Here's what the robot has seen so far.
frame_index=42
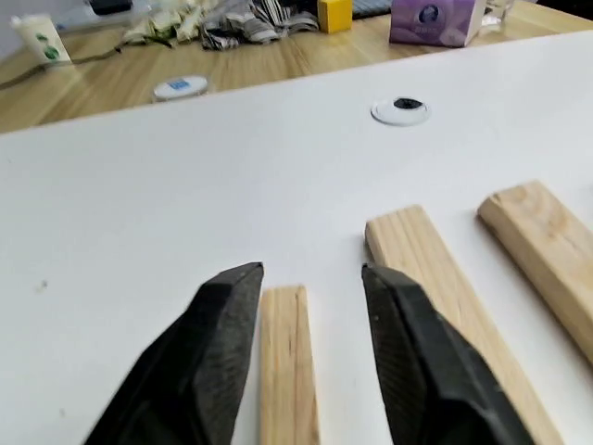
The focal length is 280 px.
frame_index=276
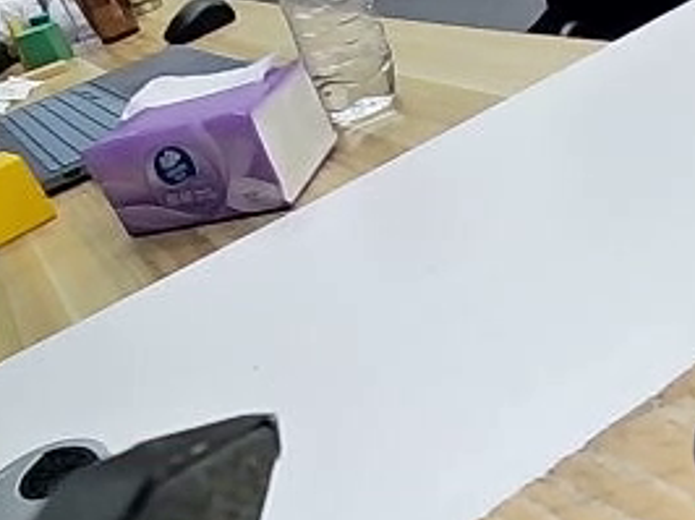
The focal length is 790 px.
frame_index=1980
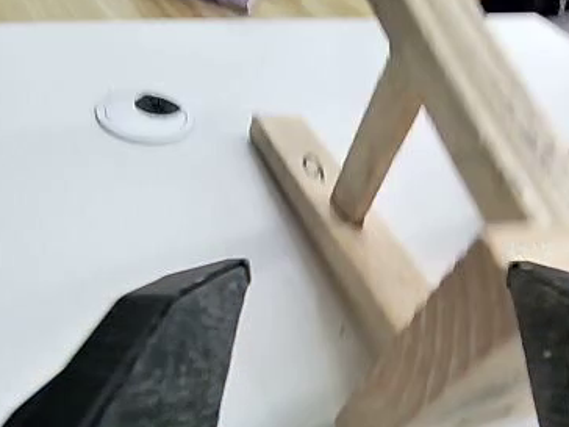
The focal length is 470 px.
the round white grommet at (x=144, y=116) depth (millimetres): 342
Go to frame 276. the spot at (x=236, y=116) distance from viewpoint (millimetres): 463
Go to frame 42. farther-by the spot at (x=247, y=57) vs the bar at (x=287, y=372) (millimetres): 336
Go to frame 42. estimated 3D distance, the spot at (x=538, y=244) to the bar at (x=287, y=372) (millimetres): 153
